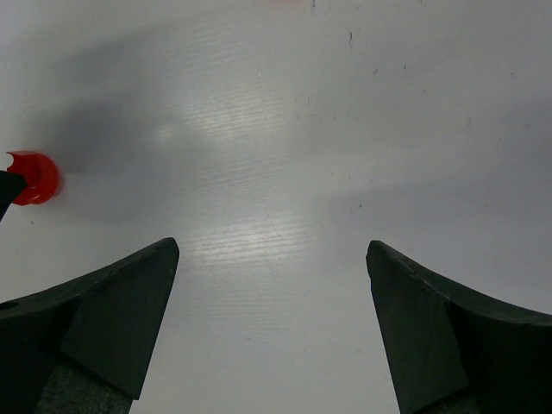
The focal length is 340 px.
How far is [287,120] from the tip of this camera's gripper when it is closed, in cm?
14.2

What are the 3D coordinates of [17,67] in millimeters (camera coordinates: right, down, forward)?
(-236, -123, 299)

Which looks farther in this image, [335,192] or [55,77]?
[55,77]

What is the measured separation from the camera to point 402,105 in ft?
0.801

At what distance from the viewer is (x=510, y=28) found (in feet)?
0.723

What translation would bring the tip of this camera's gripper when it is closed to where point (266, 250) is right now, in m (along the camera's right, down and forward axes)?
(-0.008, 0.020, 0.143)

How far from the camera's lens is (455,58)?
0.230 metres

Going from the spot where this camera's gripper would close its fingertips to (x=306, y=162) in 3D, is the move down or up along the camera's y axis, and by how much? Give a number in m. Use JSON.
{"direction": "up", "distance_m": 0.052}

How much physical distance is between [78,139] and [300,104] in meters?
0.203

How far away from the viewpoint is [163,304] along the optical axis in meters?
0.135

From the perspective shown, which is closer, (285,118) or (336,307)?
(285,118)

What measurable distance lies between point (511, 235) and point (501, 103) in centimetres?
9.6

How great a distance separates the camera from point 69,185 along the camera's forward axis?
31.7 cm

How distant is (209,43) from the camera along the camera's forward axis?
0.261 m

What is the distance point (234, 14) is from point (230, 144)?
97 mm

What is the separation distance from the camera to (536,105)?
22.7 cm

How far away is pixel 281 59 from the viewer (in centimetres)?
25.3

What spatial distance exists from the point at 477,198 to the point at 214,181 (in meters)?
0.206

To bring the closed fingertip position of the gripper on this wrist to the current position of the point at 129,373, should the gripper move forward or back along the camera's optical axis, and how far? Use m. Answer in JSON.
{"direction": "back", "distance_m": 0.043}

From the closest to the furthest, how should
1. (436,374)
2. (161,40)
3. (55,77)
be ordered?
(436,374)
(161,40)
(55,77)

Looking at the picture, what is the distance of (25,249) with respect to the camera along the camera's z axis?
346 millimetres

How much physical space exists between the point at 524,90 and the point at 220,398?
0.372 metres

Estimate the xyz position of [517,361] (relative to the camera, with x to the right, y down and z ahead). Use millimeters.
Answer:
(37, 25, 53)

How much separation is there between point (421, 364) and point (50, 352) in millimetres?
88

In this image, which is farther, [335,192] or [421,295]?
[335,192]

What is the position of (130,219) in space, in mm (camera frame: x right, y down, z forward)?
(-141, 13, 312)

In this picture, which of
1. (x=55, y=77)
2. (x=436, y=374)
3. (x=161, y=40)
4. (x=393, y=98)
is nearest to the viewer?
(x=436, y=374)
